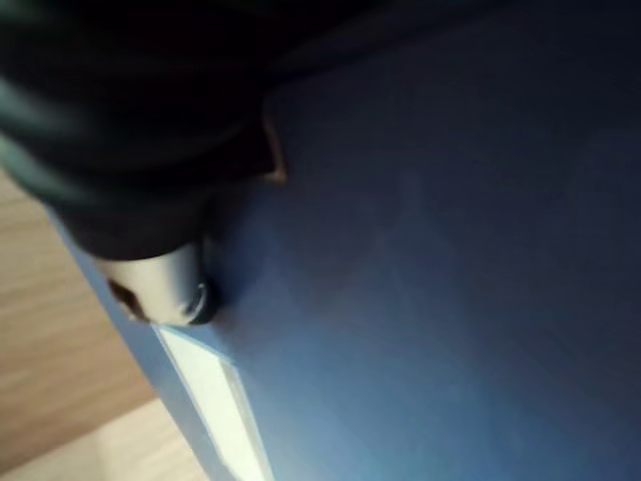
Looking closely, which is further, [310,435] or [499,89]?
[310,435]

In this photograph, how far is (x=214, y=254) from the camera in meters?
0.116

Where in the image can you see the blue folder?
[430, 260]

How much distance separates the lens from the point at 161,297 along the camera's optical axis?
0.321ft

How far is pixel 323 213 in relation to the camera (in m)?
0.078

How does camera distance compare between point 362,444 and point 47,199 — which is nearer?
point 47,199

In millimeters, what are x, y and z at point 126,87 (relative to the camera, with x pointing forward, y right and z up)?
(48, -27, 25)

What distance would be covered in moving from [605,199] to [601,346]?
2.6 centimetres

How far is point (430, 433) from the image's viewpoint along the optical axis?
0.091 meters

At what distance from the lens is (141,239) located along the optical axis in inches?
3.02

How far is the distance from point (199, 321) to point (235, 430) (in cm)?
10.6

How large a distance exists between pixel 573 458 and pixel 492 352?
30mm

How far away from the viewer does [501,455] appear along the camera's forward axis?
80 millimetres

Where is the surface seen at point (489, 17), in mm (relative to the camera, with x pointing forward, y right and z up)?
(44, 26, 34)

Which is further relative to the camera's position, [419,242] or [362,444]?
[362,444]

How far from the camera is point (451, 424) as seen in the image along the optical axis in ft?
0.278

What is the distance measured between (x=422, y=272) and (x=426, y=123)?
1.19 inches

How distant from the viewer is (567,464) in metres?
0.070
